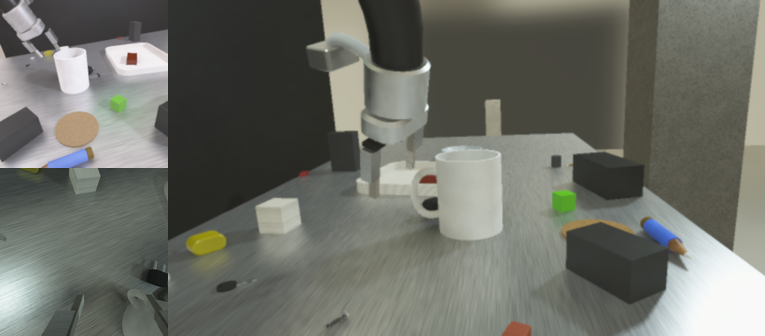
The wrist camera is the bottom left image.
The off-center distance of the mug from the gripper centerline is 0.044 m right.
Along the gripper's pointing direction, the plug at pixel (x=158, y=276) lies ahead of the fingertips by 0.088 m.
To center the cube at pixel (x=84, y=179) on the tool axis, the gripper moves 0.043 m left and 0.155 m up.
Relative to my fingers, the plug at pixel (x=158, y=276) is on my right.
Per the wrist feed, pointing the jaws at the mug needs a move down.
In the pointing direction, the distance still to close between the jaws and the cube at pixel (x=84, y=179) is 0.099 m.
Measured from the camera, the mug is 0.160 m away.
